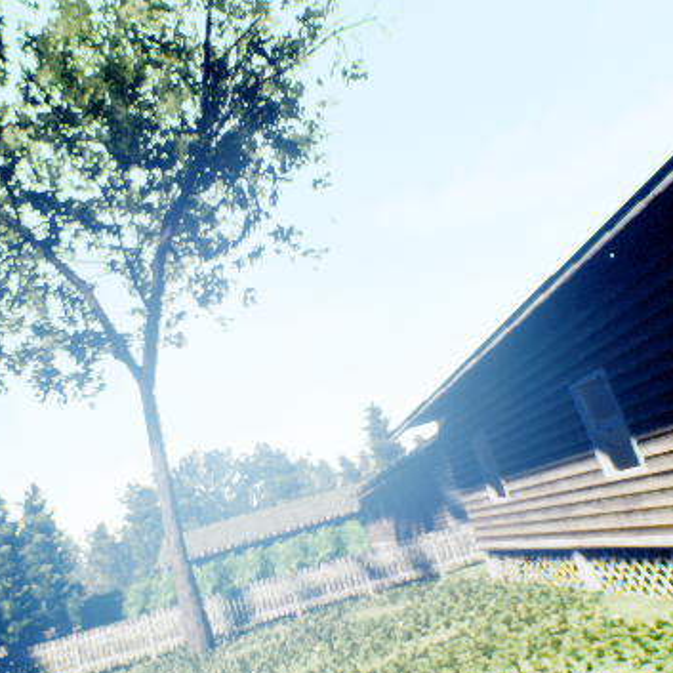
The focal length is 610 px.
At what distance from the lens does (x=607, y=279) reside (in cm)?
870

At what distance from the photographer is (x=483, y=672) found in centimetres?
775

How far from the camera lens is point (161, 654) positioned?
18.9 metres

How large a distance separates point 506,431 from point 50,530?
4234 cm

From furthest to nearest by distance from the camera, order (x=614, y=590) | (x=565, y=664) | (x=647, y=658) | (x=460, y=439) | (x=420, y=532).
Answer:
(x=420, y=532), (x=460, y=439), (x=614, y=590), (x=565, y=664), (x=647, y=658)

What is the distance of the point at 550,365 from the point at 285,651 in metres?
8.24

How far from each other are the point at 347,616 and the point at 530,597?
5.62m

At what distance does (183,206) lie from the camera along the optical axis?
65.7 feet

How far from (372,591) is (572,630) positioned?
11.7m

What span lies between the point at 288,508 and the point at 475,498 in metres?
38.1

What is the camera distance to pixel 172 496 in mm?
18253

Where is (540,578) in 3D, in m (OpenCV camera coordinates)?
(4.62, 5.66, 14.29)

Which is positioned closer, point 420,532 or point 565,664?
point 565,664

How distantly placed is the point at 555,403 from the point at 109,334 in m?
14.0

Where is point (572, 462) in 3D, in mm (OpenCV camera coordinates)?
(3916, 2207, 10809)

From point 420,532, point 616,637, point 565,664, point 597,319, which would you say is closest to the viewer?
point 565,664

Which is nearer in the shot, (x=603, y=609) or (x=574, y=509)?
(x=603, y=609)

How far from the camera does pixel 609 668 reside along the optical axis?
271 inches

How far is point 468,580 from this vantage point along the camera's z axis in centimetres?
1678

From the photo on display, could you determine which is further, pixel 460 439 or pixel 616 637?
pixel 460 439

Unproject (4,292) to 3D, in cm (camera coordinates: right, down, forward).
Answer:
(-963, -125, 1675)

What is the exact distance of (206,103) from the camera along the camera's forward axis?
19.3 m

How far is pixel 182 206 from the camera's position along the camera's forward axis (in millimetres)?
20641
